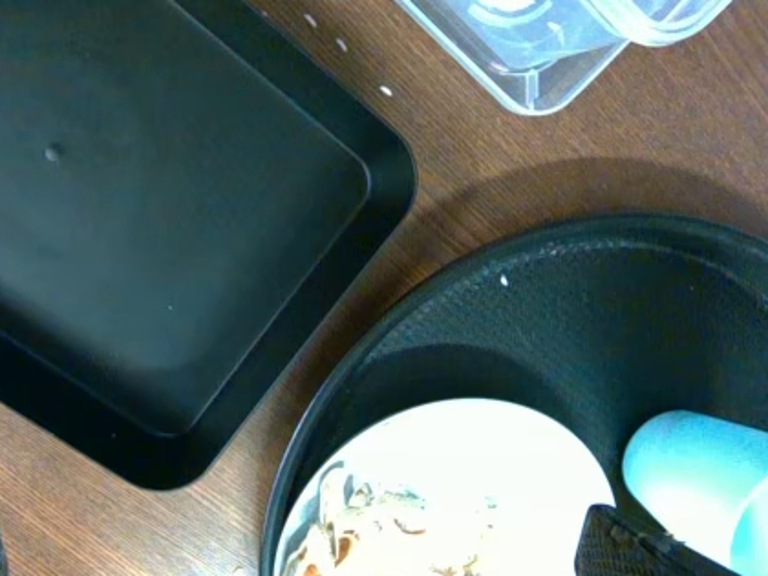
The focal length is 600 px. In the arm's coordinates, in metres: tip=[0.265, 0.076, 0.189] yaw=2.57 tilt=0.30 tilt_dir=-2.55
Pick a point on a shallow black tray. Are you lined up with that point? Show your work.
Shallow black tray: at (105, 192)
Where the gripper would land: (245, 324)
Offset right in the picture ≈ -0.064 m
Offset up in the picture ≈ 0.062 m
Picture right, in the arm's axes = (cos(yaw), sin(yaw)) = (cos(2.57), sin(2.57)) = (-0.841, 0.541)
Picture up, in the arm's axes = (-sin(yaw), cos(yaw)) = (-0.541, -0.841)
Move = offset right × picture right + offset up × picture up = -0.064 × (-0.841, 0.541) + 0.062 × (-0.541, -0.841) = (0.020, -0.087) m
Goal = tip + move = (0.265, 0.076) + (0.020, -0.087) = (0.285, -0.011) m
Distance to move = √(0.020² + (-0.087)²) = 0.089 m
Lined up (within 0.02 m)? 0.089 ≥ 0.02, so no
